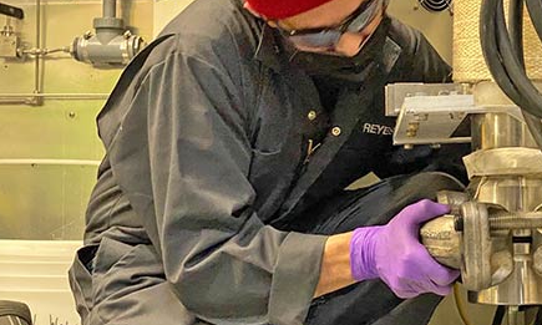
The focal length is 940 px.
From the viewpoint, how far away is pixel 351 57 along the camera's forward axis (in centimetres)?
134

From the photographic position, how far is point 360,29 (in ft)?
4.27

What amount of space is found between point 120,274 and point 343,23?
20.2 inches

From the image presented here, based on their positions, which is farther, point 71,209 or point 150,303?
point 71,209

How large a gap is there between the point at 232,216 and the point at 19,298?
1143 millimetres

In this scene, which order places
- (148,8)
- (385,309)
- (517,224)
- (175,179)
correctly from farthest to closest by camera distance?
(148,8) > (385,309) > (175,179) > (517,224)

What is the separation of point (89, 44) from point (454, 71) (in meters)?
1.83

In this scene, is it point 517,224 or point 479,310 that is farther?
point 479,310

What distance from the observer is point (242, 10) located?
139 centimetres

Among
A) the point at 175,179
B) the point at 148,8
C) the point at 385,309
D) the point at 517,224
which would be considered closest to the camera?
the point at 517,224

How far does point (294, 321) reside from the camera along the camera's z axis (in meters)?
1.23

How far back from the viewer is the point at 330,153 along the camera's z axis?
144 centimetres

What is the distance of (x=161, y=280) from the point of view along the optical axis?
1413mm

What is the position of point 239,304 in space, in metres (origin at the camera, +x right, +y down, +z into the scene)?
(-0.04, 0.19, 1.26)

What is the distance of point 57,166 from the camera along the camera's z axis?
3059mm

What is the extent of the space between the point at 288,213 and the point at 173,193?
26 cm

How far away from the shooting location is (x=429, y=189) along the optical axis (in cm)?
141

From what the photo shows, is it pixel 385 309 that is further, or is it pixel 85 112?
pixel 85 112

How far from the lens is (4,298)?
226 centimetres

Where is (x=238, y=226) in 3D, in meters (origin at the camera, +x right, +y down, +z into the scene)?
(-0.04, 0.08, 1.26)

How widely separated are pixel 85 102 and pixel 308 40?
187 centimetres

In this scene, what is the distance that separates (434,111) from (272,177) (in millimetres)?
350

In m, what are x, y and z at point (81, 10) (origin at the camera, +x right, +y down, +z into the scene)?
(-0.62, -0.50, 3.10)
